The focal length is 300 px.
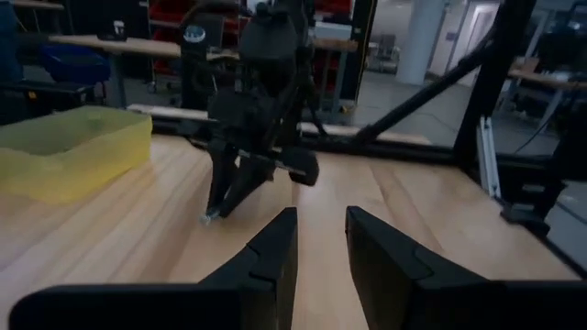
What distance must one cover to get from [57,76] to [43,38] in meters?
0.41

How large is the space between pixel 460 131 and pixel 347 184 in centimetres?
27.4

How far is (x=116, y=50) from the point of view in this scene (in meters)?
2.60

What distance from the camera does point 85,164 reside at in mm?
363

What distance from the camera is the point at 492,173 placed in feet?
1.69

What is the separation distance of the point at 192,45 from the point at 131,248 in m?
1.41

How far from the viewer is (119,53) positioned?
8.591 feet

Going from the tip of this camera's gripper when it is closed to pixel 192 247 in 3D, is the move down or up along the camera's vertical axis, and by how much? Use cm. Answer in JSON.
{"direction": "down", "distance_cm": 6.5}

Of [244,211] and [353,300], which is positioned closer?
[353,300]

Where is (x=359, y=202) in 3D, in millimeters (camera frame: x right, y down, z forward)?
(94, 50, 433)

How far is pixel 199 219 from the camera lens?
35.6 centimetres

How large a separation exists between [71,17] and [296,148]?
4.30 meters

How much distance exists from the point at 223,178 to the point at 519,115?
17.905ft

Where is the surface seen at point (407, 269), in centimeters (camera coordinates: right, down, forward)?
(2.3, 2.1, 6.2)

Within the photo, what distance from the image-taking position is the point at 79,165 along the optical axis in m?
0.35

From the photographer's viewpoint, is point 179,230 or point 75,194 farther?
point 75,194

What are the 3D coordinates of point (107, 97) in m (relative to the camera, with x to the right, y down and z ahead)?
(-1.926, -0.721, 3.024)

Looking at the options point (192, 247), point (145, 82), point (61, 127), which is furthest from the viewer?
point (145, 82)

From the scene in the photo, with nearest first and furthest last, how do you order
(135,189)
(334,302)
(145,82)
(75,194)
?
(334,302), (75,194), (135,189), (145,82)

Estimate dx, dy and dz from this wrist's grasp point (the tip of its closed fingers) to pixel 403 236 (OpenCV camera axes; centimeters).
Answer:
(1.9, -0.1, -3.1)

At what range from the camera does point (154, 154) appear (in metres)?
0.50

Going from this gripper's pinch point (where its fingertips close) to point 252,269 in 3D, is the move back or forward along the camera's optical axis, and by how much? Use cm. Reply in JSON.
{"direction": "back", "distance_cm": 4.8}

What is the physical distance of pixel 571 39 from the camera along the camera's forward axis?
164.47 inches

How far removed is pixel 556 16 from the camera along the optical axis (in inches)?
165.95

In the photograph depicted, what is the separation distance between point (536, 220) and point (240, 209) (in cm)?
42.2

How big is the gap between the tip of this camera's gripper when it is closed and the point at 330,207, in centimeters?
30.7

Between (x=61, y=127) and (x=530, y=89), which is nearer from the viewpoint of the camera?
(x=61, y=127)
